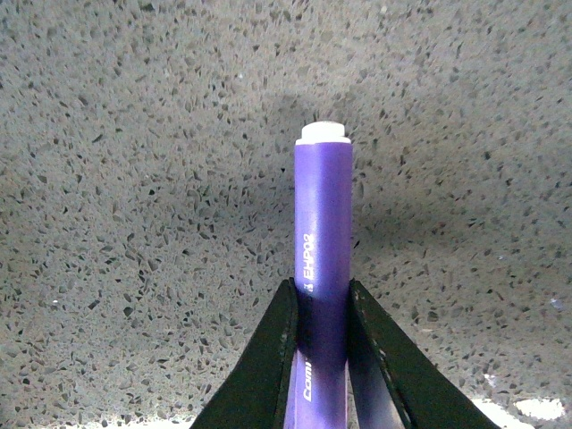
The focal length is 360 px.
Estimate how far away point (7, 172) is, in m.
0.11
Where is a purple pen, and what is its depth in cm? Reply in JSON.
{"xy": [323, 152], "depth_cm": 8.6}
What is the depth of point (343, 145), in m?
0.09
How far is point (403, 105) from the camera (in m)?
0.11
